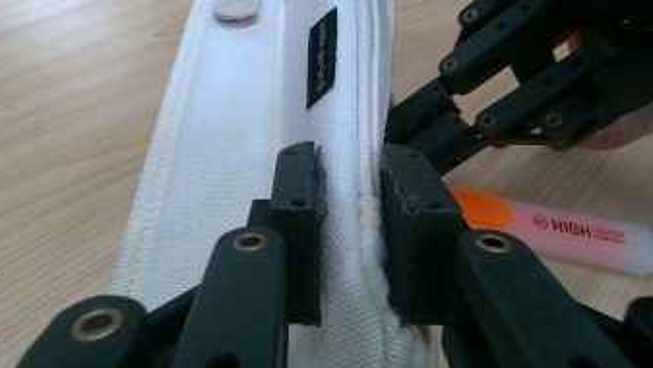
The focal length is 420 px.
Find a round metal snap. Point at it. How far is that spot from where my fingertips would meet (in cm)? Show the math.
Where the fingertips would meet: at (357, 214), depth ≈ 11.4 cm
Round metal snap: at (233, 4), depth ≈ 23.4 cm
Forward = object depth - fingertip depth = 23.4 - 11.4 = 12.0 cm
Right of the fingertips ≈ -5.9 cm
Down from the fingertips ≈ -10.9 cm
Total distance = sqrt(forward^2 + right^2 + down^2) = sqrt(12.0^2 + (-5.9)^2 + (-10.9)^2) = 17.3 cm
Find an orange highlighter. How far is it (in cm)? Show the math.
Location: (559, 239)
Edge pixels: (551, 256), (560, 212)
Size in the image = sqrt((560 - 551)^2 + (256 - 212)^2) = 45 px
True size ≈ 2.2 cm
Depth = focal length * true size / size in the image = 420 * 2.2 / 45 = 20.5 cm
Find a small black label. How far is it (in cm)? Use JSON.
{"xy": [324, 55], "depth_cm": 15.7}
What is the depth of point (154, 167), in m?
0.19
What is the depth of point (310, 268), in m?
0.09
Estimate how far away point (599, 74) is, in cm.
13.5
